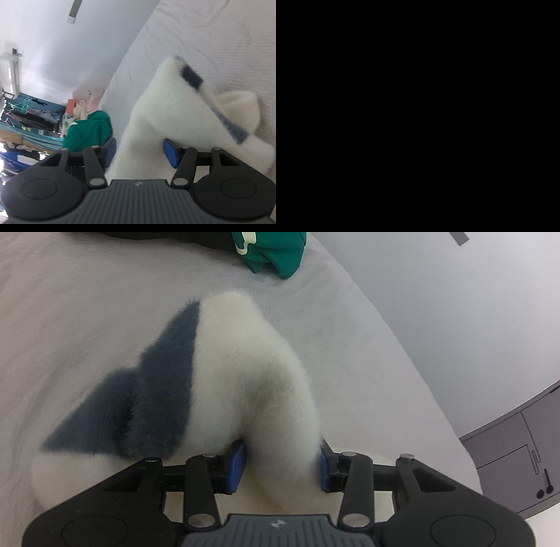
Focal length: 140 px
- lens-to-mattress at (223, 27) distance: 0.2 metres
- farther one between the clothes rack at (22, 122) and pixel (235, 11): the clothes rack at (22, 122)
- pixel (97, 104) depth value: 1.8 metres
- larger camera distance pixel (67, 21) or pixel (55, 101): pixel (55, 101)
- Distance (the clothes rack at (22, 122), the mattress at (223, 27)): 2.2 metres
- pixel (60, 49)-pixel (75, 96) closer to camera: pixel (60, 49)
